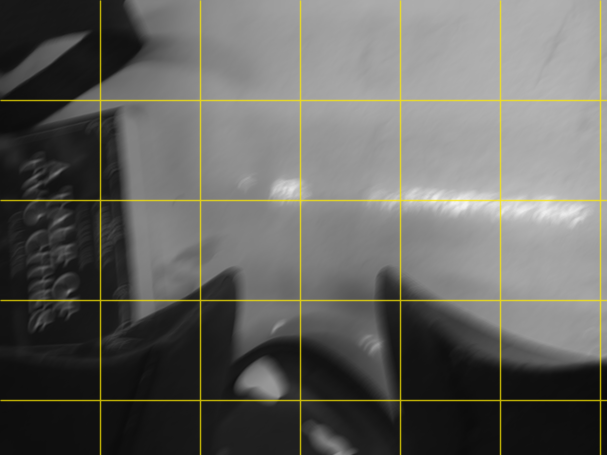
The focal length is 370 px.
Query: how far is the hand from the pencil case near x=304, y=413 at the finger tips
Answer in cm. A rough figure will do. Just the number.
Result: 7
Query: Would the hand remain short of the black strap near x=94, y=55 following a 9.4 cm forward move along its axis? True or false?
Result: true
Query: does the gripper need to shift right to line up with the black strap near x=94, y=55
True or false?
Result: false
